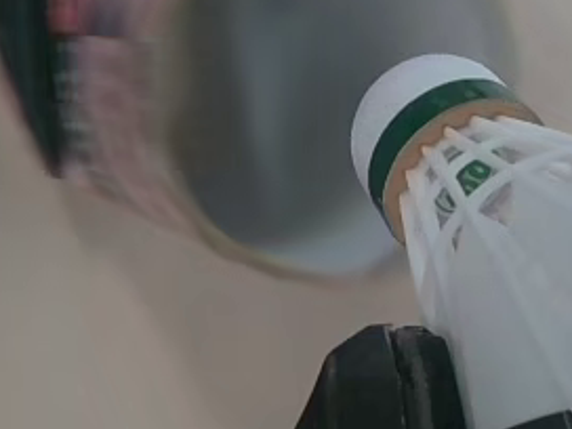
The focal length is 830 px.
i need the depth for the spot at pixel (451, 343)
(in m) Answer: roughly 0.078 meters
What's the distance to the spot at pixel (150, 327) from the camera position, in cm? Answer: roughly 23.5 centimeters
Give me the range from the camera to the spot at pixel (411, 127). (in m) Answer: roughly 0.112 meters
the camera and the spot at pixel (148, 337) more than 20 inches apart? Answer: no
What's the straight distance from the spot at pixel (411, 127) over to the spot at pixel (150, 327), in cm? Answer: roughly 14.2 centimeters
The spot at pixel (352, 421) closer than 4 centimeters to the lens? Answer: no
